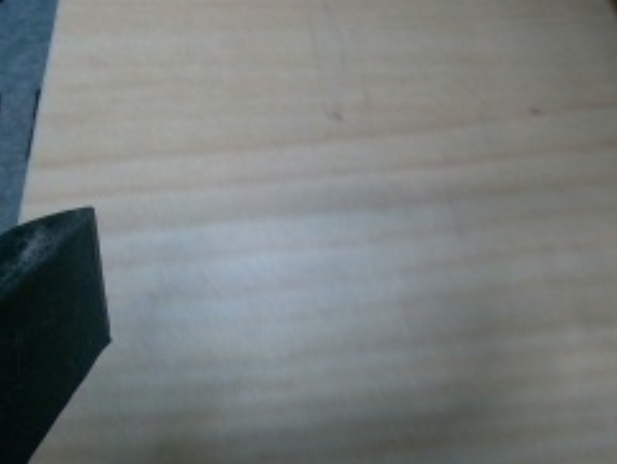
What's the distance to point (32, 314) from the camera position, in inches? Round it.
Approximately 3in.
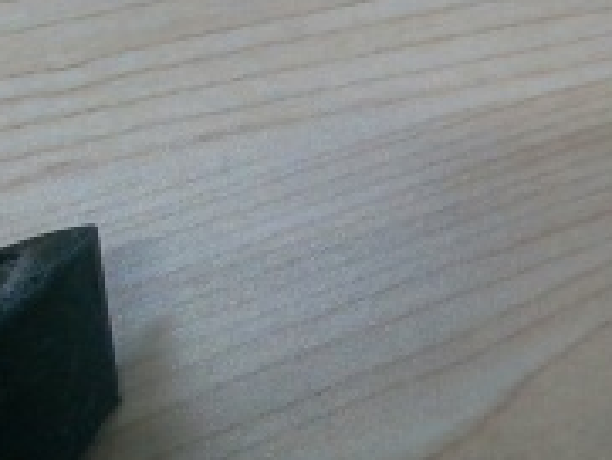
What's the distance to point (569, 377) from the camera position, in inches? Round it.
Approximately 4in.
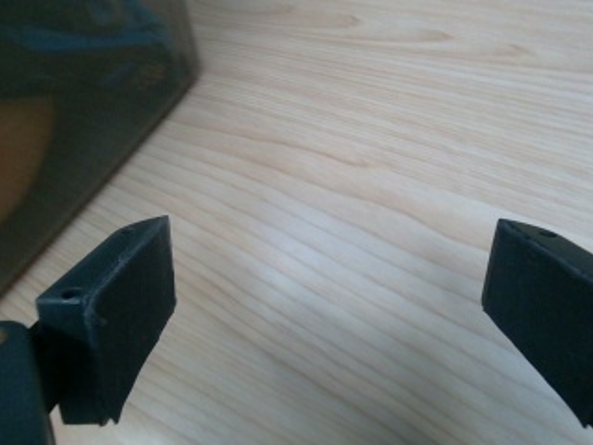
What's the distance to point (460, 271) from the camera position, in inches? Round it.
Approximately 5in.
